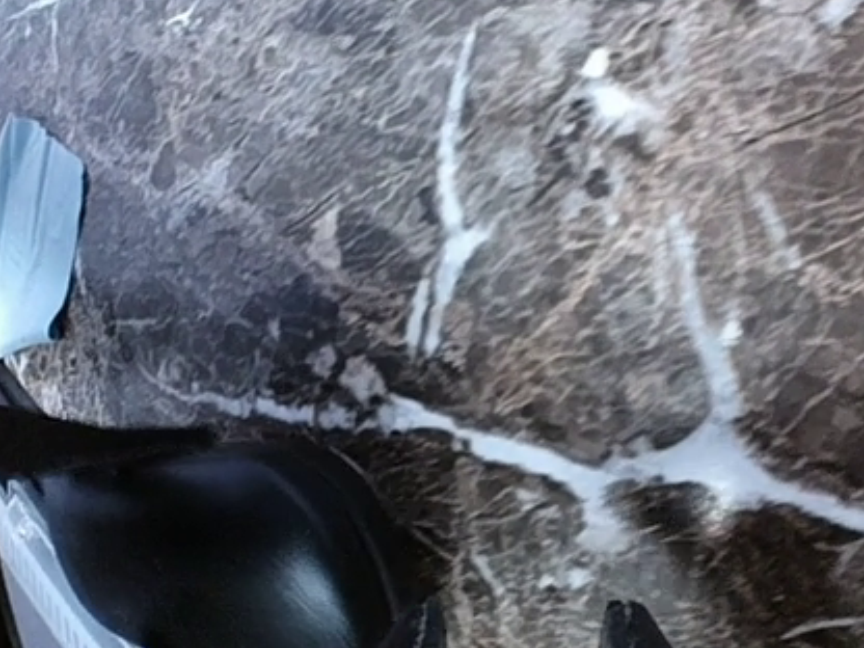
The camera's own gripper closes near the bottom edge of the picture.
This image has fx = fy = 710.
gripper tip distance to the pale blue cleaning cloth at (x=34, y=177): 0.304m.
